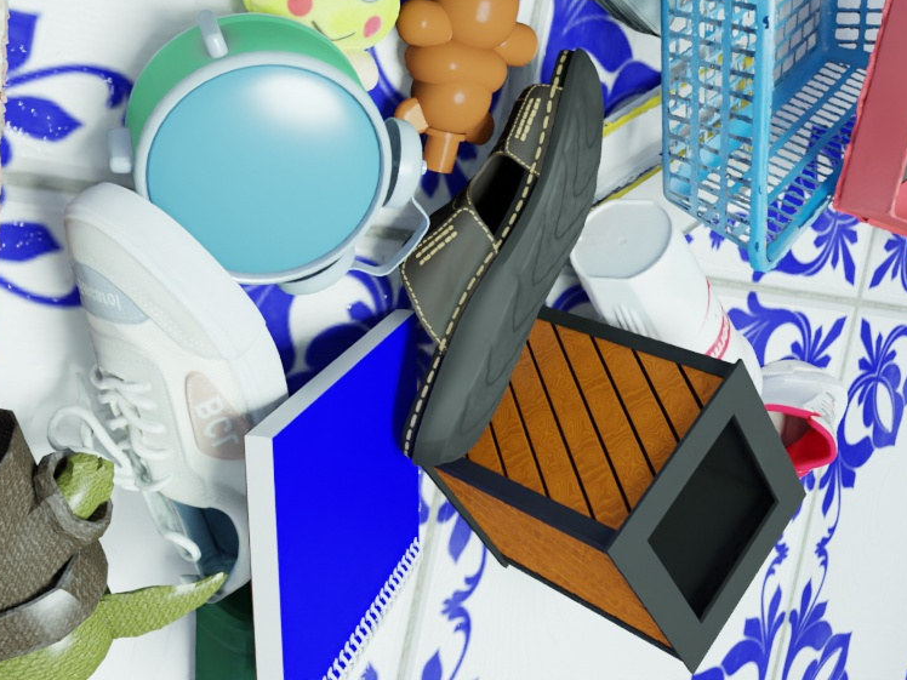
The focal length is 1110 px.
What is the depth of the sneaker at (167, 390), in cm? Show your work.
Opposite edges: (99, 185), (223, 597)
Physical size across the line of sight ≈ 20.8 cm
Apparent size = √((223 - 99)² + (597 - 185)²) = 430 px
Depth = focal length × physical size / apparent size = 1110 × 20.8 / 430 = 53.7 cm
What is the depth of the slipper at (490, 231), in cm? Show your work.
Opposite edges: (587, 60), (403, 450)
Physical size across the line of sight ≈ 26.2 cm
Apparent size = √((587 - 403)² + (450 - 60)²) = 431 px
Depth = focal length × physical size / apparent size = 1110 × 26.2 / 431 = 67.5 cm
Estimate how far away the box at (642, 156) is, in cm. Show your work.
Opposite edges: (608, 74), (713, 278)
Physical size across the line of sight ≈ 16.8 cm
Apparent size = √((713 - 608)² + (278 - 74)²) = 229 px
Depth = focal length × physical size / apparent size = 1110 × 16.8 / 229 = 81.4 cm
